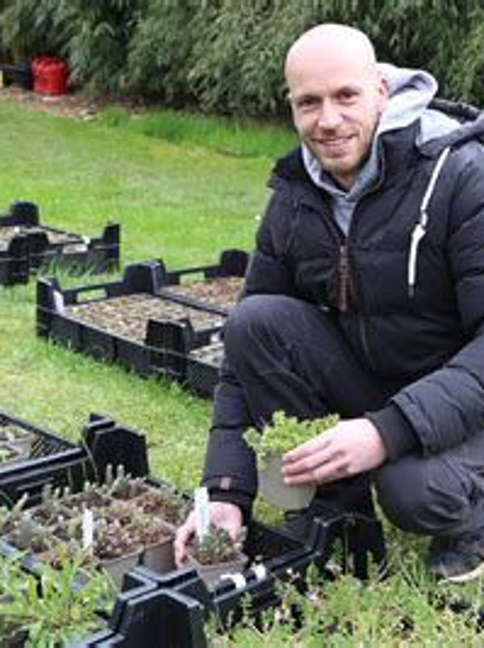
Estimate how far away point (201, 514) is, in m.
2.97
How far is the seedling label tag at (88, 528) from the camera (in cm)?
303.7
